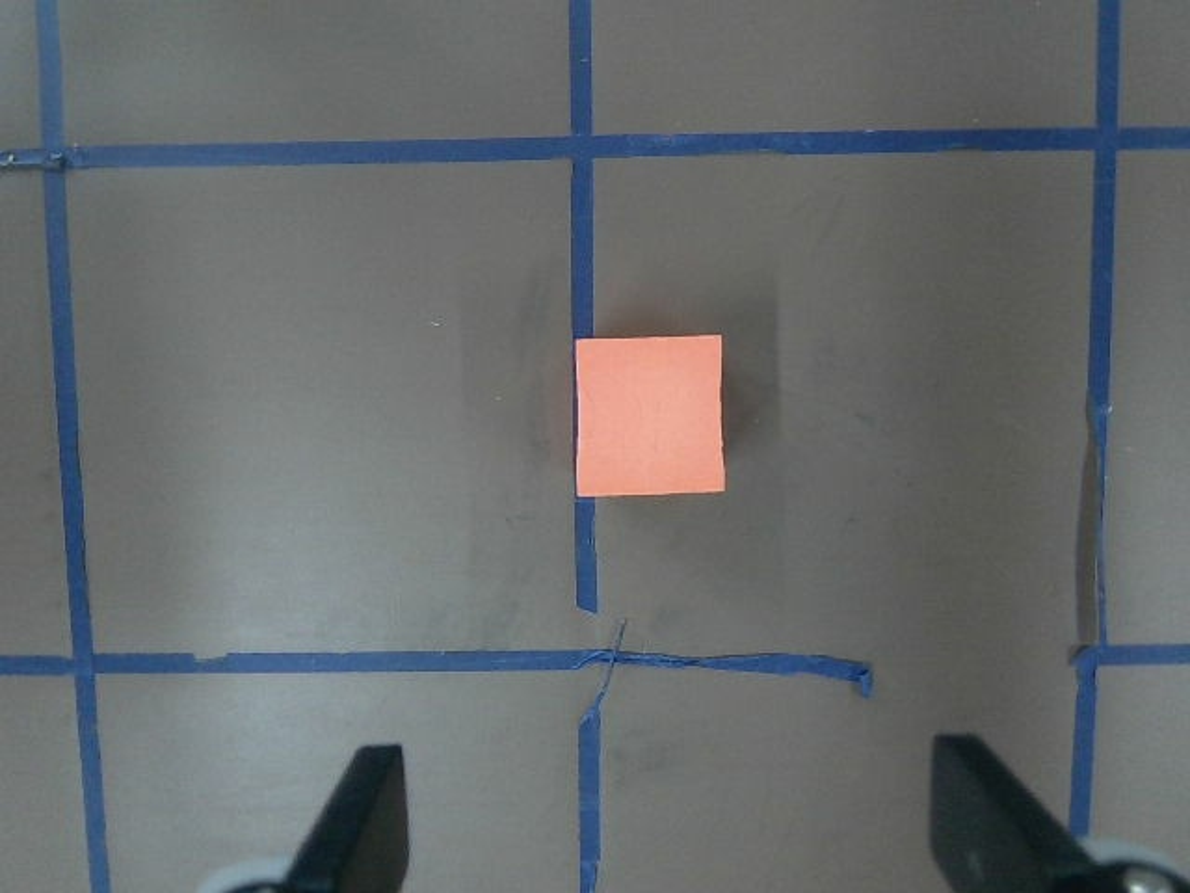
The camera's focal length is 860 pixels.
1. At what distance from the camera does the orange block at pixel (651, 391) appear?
about 0.344 meters
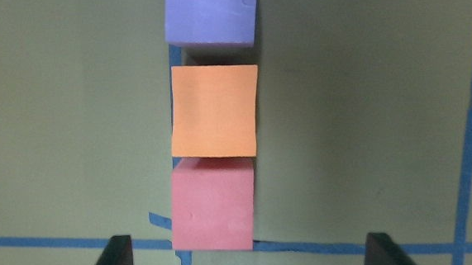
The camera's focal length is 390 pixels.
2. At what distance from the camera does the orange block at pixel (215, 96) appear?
about 0.260 meters
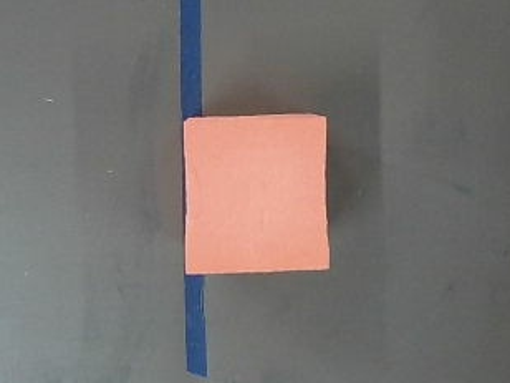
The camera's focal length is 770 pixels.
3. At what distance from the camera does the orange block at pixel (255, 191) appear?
about 0.315 meters
